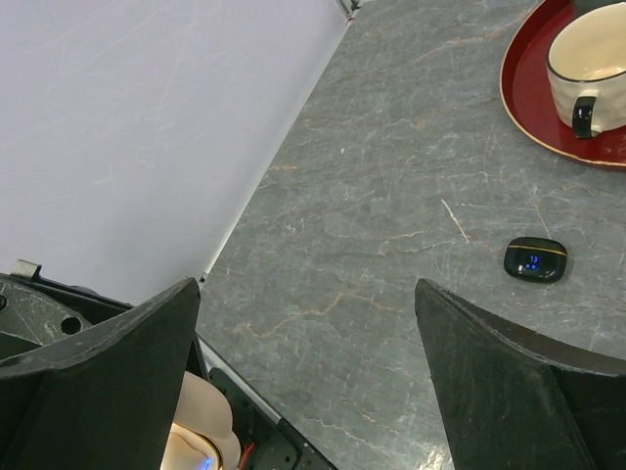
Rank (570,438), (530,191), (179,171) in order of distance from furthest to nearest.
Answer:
1. (179,171)
2. (530,191)
3. (570,438)

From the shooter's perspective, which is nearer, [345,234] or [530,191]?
[530,191]

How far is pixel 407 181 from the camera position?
1.695ft

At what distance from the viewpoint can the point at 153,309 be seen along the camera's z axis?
0.360 ft

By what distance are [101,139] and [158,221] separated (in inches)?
6.49

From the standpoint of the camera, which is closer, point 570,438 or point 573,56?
point 570,438

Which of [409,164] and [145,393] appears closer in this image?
[145,393]

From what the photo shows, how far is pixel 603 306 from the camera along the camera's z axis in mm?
338

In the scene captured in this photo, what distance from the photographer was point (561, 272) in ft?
1.171

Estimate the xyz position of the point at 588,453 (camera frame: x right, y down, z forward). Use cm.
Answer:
(4.5, 3.5, 6.1)

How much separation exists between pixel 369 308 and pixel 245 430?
0.218 meters

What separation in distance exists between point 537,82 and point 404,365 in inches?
14.71

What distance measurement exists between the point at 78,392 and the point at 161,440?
0.051 metres

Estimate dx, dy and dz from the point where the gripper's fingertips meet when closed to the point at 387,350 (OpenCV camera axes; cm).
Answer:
(9.0, 11.0, 28.8)

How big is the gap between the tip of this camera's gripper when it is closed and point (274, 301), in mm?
428

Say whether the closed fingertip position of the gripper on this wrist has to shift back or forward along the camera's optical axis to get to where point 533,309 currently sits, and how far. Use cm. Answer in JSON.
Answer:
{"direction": "forward", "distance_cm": 22.0}

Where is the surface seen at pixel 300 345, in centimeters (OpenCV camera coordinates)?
(-1.4, 14.5, 50.8)

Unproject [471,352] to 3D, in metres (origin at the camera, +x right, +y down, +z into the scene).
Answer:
(0.041, 0.030, 0.098)

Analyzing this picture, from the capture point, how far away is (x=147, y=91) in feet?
1.979

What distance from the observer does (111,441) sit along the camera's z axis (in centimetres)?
8.4

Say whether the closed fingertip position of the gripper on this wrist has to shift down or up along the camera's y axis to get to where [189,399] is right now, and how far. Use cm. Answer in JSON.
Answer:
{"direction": "down", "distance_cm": 3.5}

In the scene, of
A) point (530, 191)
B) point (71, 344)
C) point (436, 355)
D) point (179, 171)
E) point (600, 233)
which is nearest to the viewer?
point (71, 344)

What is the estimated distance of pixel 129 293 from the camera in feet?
2.229

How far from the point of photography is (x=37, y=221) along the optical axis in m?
0.554

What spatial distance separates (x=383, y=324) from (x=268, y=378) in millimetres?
180

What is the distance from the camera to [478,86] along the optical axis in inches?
20.17

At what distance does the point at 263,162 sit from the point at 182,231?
20.2 centimetres
